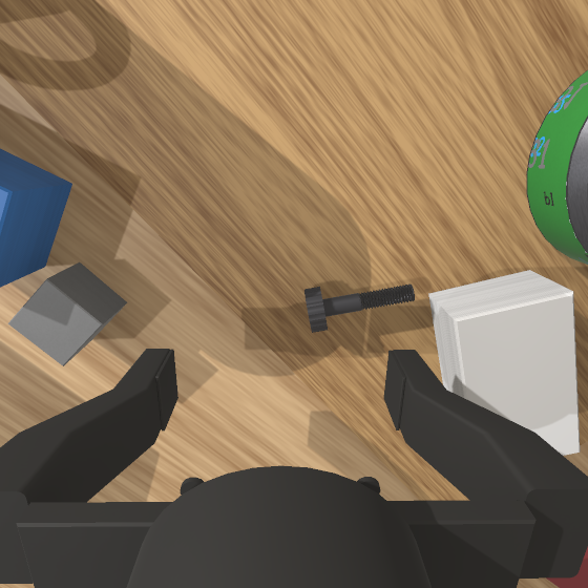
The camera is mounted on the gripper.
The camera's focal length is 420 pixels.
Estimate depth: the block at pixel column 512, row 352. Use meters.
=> 0.162
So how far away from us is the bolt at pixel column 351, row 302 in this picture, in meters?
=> 0.176
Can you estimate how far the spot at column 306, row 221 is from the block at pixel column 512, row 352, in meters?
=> 0.098
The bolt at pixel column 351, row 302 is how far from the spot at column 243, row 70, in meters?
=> 0.101
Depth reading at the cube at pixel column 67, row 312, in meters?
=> 0.164
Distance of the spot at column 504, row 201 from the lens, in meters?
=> 0.175
